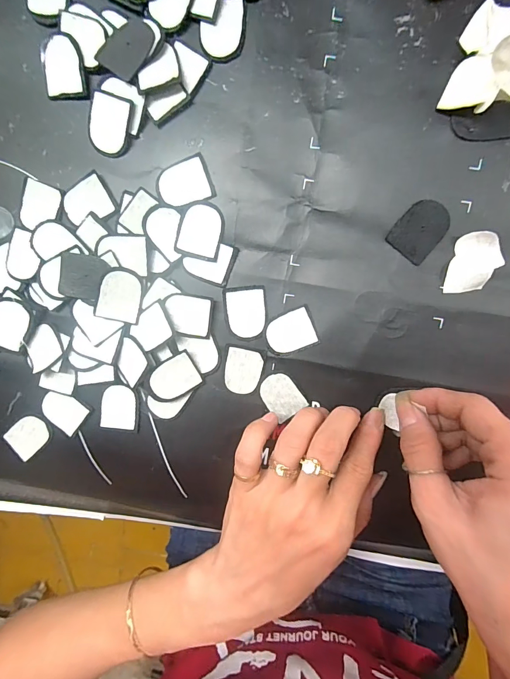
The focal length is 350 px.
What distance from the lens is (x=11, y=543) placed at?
1059 millimetres

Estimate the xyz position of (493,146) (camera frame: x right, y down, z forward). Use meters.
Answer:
(0.139, -0.113, 0.206)

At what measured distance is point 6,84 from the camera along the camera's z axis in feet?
0.714

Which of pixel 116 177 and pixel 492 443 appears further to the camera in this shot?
pixel 116 177

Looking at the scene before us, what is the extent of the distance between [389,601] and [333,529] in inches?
8.72

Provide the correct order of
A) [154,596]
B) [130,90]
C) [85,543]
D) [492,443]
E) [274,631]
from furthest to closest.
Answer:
[85,543] → [274,631] → [154,596] → [130,90] → [492,443]

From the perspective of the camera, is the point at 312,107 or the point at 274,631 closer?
the point at 312,107

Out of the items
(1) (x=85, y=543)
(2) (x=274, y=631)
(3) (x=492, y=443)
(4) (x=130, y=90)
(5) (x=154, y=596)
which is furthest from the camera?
(1) (x=85, y=543)

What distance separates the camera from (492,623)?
0.539ft

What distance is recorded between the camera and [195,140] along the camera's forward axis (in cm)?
21.5

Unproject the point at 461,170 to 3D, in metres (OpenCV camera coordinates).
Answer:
(0.123, -0.100, 0.209)

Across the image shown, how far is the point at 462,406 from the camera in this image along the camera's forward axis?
0.628 feet

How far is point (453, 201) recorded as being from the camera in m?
0.211

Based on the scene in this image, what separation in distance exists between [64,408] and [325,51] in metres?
0.286

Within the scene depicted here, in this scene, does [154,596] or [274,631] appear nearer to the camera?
[154,596]

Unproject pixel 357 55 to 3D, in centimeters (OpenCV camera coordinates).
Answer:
(6.0, -16.7, 20.7)

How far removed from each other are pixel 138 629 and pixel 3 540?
115.7cm

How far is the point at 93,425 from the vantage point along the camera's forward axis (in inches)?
9.62

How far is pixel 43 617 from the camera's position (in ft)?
0.835

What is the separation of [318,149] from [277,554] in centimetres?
23.6

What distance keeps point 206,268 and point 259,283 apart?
36mm

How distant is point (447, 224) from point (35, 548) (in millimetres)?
1357

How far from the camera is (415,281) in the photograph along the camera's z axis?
0.722ft
